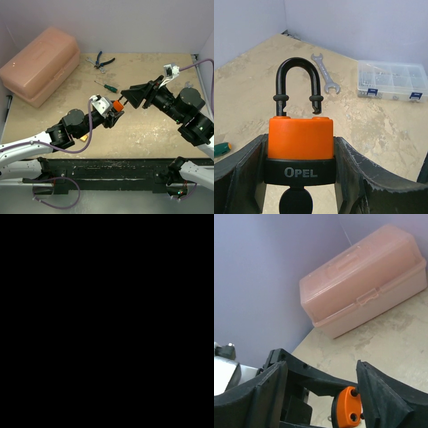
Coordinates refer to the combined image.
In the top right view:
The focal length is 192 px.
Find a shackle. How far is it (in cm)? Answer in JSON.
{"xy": [297, 84], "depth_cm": 61.6}
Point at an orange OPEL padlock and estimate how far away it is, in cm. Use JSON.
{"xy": [300, 133], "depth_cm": 11.9}
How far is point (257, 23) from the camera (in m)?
0.752
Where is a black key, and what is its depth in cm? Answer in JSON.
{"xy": [295, 201], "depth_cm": 12.1}
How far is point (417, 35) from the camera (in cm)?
56.0
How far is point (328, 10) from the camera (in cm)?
69.8
